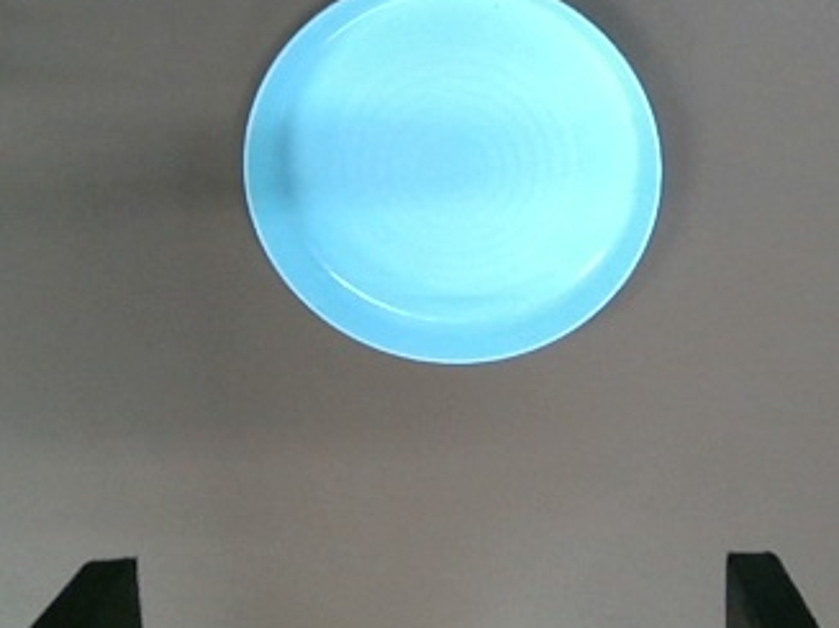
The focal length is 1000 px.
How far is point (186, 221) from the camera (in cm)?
46.7
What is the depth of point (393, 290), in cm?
47.6
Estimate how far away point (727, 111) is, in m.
0.443
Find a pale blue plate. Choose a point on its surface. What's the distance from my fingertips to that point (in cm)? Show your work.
Where the fingertips would meet: pixel (433, 572), depth ~ 16.4 cm
Pale blue plate: pixel (455, 170), depth ~ 45.4 cm
Ahead = object depth - fingertip depth = 45.4 - 16.4 = 29.0 cm
Right of the fingertips ~ -0.9 cm
Down from the fingertips ~ -7.9 cm
Total distance = sqrt(ahead**2 + right**2 + down**2) = sqrt(29.0**2 + (-0.9)**2 + (-7.9)**2) = 30.1 cm
